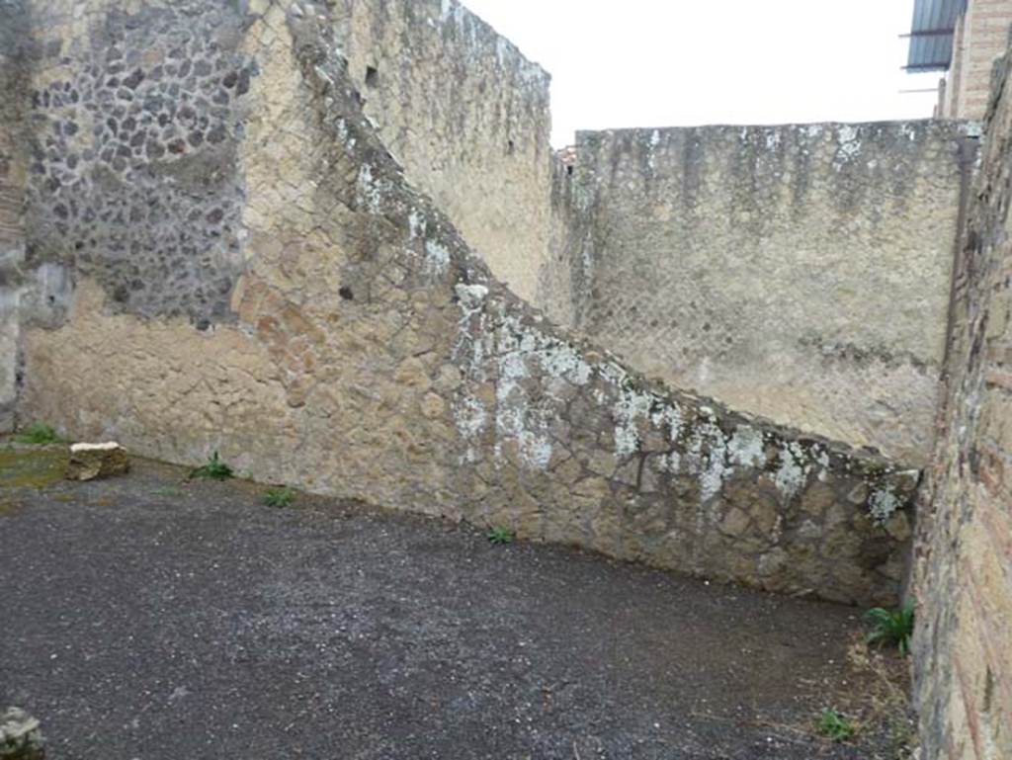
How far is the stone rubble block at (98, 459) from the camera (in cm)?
506.6
